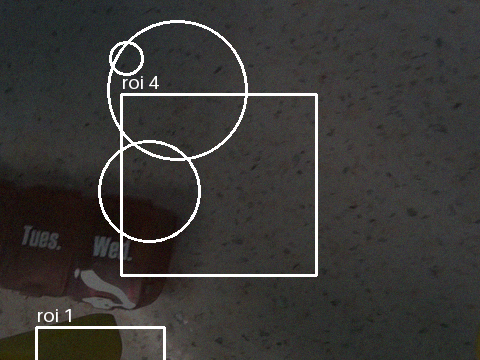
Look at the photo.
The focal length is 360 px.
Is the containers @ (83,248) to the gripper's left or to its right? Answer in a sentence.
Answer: It's left for the containers @ (83,248).
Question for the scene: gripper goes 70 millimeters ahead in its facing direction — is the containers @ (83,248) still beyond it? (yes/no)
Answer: No.
